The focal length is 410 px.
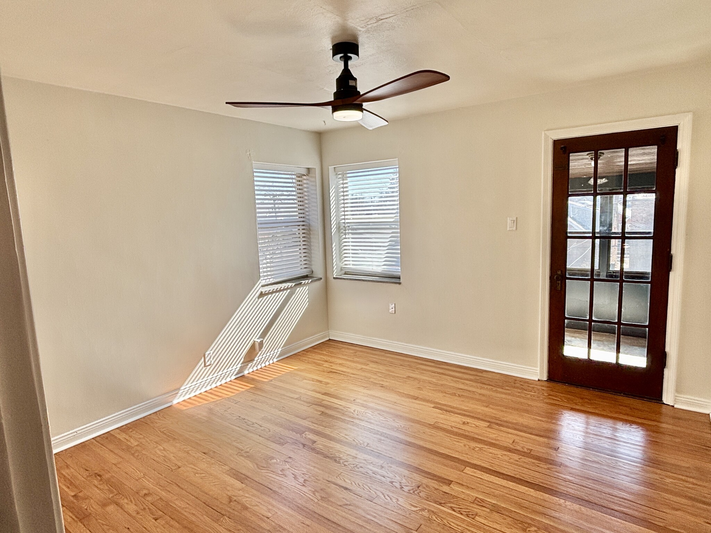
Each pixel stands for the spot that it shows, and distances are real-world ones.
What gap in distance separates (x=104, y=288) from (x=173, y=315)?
23.7 inches

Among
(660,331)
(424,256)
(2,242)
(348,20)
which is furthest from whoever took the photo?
(424,256)

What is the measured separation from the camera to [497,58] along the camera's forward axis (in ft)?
8.50

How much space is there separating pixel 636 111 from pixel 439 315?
2.38m

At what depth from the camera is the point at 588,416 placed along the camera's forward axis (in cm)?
306

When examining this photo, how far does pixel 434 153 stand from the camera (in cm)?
406

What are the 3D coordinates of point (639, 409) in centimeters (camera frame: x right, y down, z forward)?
(214, 108, 312)

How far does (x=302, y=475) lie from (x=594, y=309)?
2.64 meters

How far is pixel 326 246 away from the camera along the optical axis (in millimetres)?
5035

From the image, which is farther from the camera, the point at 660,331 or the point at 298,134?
the point at 298,134

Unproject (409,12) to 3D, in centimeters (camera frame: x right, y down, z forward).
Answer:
(26, -120, 195)

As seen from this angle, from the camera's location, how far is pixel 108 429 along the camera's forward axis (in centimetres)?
309

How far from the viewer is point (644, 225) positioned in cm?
316

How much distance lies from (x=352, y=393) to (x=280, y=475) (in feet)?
3.88

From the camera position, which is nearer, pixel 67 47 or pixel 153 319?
pixel 67 47

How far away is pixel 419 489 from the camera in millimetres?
2320

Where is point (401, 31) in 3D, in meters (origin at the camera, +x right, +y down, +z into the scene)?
(0.24, -1.22, 2.16)

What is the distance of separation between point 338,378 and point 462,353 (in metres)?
1.27

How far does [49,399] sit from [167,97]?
7.55 feet

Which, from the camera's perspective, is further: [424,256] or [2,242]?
[424,256]

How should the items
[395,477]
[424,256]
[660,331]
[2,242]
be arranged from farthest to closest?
[424,256] > [660,331] > [395,477] > [2,242]

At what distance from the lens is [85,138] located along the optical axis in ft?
9.47

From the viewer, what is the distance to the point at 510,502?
2.20 meters
